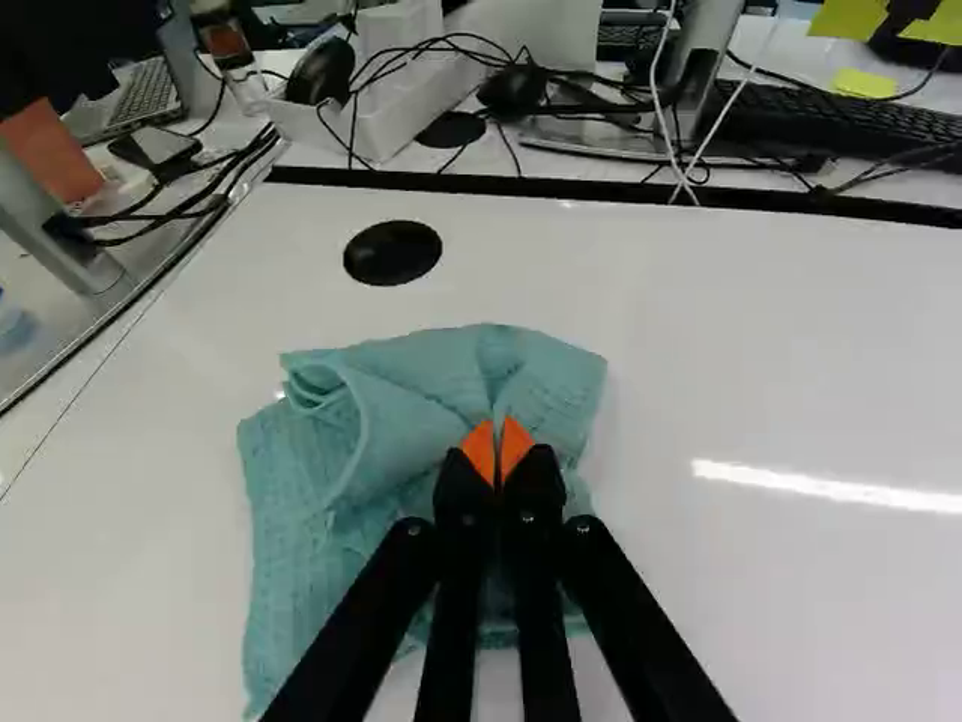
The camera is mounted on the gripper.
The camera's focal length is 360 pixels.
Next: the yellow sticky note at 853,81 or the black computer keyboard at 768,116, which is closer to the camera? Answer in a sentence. The black computer keyboard sits closer.
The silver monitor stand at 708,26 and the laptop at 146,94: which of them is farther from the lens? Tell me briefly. Looks like the laptop.
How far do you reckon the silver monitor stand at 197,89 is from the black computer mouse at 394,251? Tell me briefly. About 66.4 cm.
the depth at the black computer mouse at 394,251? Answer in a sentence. The camera is 31.6 cm from the black computer mouse at 394,251.
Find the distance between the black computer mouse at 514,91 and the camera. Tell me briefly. 41.4 cm from the camera.
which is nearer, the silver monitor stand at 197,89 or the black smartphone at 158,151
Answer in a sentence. The black smartphone is the nearer one.
